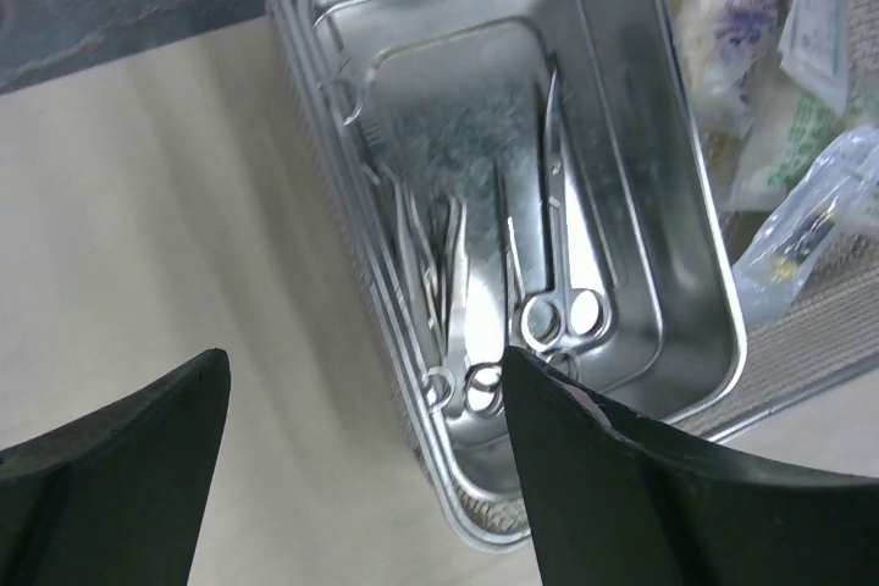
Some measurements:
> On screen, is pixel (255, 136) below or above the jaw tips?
above
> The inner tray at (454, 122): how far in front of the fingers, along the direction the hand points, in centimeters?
15.1
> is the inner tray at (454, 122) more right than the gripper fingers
yes
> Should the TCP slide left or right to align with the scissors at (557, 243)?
right
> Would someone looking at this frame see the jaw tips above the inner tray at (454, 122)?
no
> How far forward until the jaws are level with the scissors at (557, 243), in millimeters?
113
